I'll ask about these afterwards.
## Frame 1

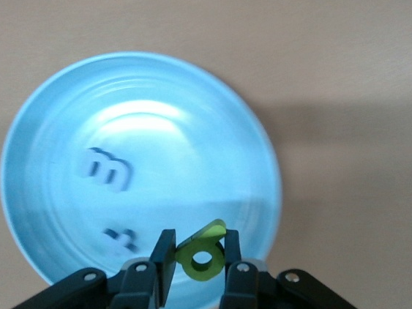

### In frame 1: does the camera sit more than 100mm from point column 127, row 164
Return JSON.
{"result": true}

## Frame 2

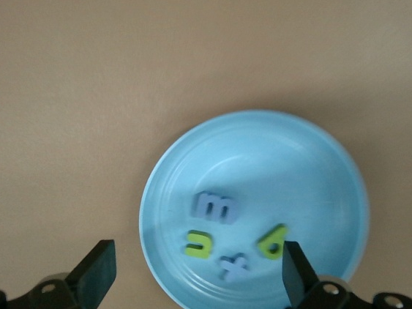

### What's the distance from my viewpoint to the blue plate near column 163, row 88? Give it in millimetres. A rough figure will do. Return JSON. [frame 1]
{"result_mm": 205}

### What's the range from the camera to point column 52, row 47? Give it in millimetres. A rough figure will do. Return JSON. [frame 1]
{"result_mm": 216}

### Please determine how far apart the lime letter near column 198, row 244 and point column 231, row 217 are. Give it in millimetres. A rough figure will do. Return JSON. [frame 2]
{"result_mm": 45}

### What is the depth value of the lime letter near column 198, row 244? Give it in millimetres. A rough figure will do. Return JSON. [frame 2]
{"result_mm": 277}

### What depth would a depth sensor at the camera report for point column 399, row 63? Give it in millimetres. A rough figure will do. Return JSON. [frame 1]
{"result_mm": 195}

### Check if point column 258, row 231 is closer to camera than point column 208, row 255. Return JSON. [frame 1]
{"result": false}

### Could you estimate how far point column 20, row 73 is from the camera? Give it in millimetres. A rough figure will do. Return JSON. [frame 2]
{"result_mm": 262}

